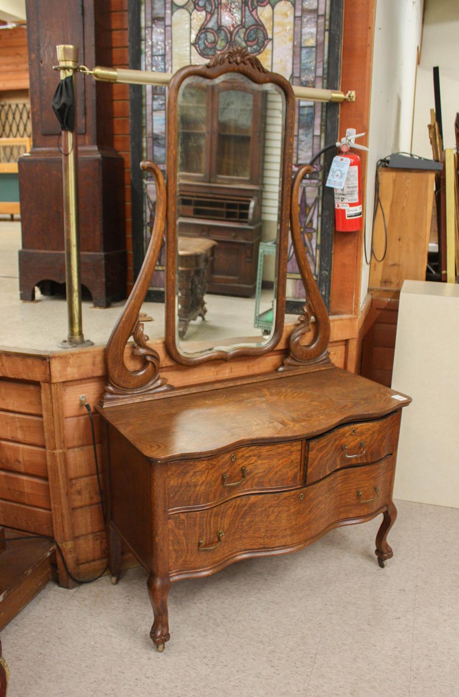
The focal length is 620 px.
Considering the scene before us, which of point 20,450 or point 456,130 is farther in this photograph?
point 456,130

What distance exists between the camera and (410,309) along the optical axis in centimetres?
286

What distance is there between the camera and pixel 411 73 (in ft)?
18.8

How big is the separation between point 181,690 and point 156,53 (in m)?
2.48

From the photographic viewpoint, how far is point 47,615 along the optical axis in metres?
2.24

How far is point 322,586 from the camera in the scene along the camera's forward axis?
2.43 meters

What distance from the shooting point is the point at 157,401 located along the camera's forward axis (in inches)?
90.0

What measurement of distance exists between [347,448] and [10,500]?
4.27ft

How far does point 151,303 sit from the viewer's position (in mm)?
3037

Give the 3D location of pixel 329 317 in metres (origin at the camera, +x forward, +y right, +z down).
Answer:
(2.68, 0.43, -0.13)

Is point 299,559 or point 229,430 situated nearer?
point 229,430

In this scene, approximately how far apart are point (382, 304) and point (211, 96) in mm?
1621

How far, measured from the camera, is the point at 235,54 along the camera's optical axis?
2.13m

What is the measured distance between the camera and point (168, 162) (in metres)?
2.11

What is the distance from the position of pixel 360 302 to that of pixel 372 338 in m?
0.57

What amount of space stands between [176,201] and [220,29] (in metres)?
0.89

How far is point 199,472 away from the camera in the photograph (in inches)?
76.4

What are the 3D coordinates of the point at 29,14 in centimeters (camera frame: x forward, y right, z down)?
(286, -92, -153)

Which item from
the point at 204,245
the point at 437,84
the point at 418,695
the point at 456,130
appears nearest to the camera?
the point at 418,695

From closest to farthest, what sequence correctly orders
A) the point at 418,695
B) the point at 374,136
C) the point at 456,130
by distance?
the point at 418,695 < the point at 374,136 < the point at 456,130

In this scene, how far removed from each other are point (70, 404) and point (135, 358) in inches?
11.1

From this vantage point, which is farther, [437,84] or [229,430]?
[437,84]

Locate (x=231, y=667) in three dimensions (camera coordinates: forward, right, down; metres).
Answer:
(2.01, 0.01, 1.03)
